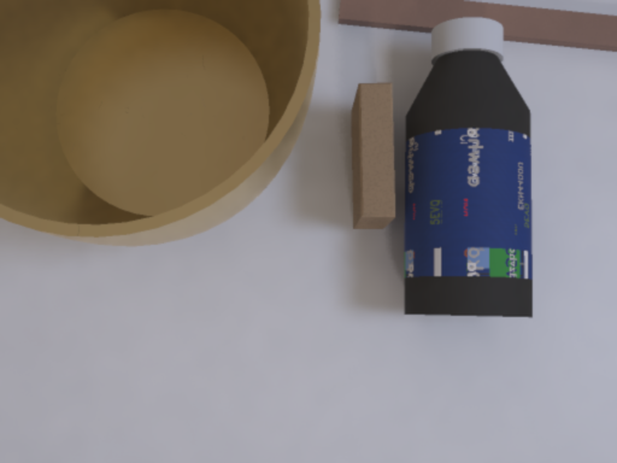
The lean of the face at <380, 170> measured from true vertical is 90 degrees.
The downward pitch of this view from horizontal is 84 degrees.
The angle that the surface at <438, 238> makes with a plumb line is 52 degrees.
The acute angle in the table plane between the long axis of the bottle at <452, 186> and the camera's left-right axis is 89 degrees.
